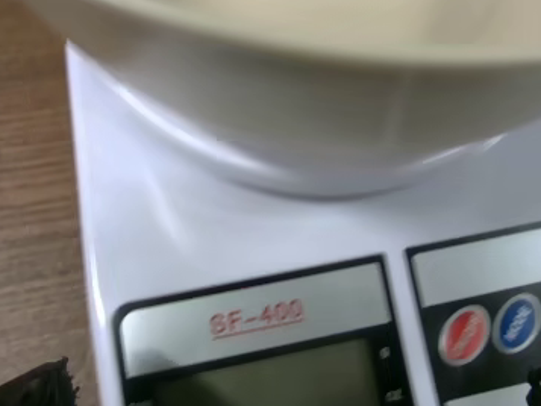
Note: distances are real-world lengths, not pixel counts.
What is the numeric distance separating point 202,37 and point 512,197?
105 mm

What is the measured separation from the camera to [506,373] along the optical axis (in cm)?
11.6

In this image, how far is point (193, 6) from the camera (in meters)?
0.13

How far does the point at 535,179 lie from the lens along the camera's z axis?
127 millimetres

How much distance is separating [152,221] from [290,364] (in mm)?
49

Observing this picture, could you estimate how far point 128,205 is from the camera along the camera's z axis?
0.13 meters

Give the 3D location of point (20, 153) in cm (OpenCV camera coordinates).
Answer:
(-7.6, -1.5, 15.9)

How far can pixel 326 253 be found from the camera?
0.12 metres

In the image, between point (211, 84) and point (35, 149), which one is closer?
point (211, 84)

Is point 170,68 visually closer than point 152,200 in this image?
Yes

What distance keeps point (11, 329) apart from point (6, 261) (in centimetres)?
2.0

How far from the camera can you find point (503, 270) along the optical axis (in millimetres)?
121

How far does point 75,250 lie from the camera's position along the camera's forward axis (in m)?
0.15

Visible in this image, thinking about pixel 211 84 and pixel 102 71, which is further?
pixel 102 71

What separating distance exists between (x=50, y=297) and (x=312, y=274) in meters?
0.08

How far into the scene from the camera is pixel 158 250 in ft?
0.41

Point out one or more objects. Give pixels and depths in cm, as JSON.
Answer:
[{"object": "scale", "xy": [208, 235], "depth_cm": 12.5}]

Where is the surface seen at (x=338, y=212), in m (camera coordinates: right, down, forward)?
(0.018, 0.003, 0.125)
